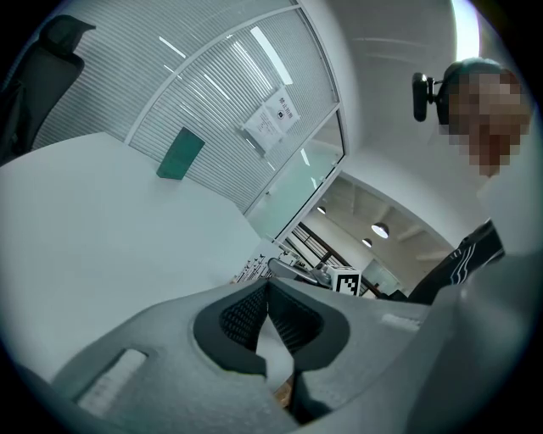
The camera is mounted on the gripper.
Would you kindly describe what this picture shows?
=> A wide-angle view past a gripper's dark jaws shows a white surface in an office-like room with glass partitions, a dark chair and a person whose face is pixelated.
How distant is pixel (x=333, y=250) from pixel (x=296, y=195)? In centimeters, please.
=> 107.5
Determine the distance from pixel (x=202, y=204) to the green block near (x=180, y=153). In centimeters, please.
=> 28.0
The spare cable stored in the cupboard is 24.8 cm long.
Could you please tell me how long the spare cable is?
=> The spare cable is 24.8 cm long.
How much distance separates the camera from pixel (x=218, y=105)? In centimeters, please.
=> 62.3
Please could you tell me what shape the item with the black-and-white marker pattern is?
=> It is shaped like a cube.
camera to the green block near (x=180, y=153) distance pls
In centimeters, please.
=> 51.0
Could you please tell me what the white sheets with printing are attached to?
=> The ribbed glass partition
